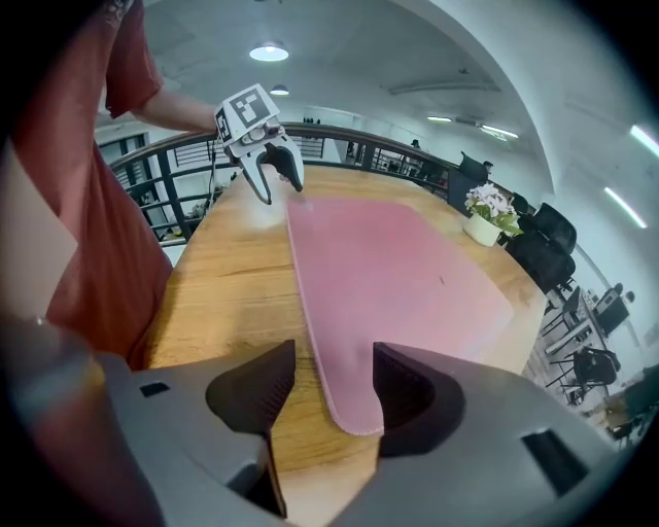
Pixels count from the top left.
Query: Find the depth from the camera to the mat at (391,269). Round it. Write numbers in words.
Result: twenty-three centimetres
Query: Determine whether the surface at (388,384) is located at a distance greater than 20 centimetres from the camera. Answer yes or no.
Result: no
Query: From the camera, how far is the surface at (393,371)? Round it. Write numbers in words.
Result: eight centimetres
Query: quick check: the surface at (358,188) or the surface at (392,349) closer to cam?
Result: the surface at (392,349)
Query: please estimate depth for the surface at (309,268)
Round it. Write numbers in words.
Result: twenty-one centimetres
